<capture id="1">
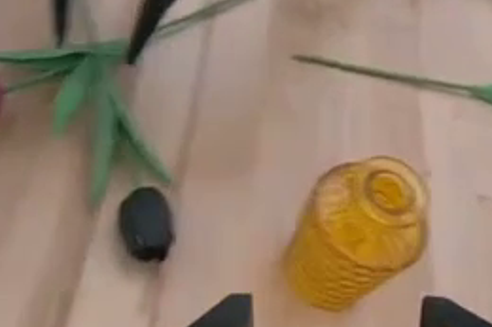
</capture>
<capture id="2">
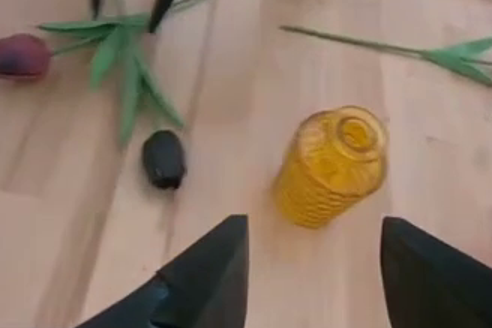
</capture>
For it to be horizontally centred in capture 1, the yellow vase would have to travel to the left.
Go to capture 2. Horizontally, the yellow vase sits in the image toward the right.
